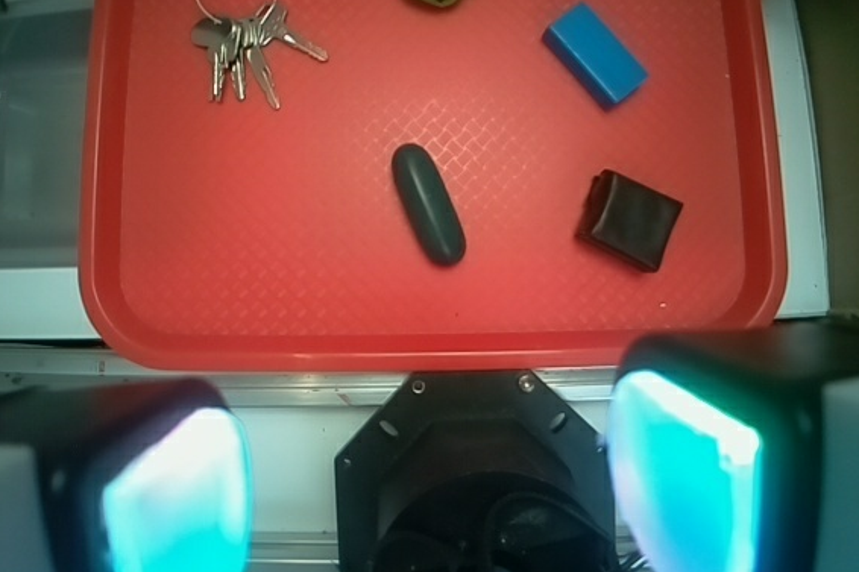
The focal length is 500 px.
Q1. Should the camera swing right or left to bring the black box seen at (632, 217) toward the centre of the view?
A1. right

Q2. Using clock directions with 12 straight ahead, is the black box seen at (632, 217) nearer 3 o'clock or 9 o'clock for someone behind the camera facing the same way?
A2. 3 o'clock

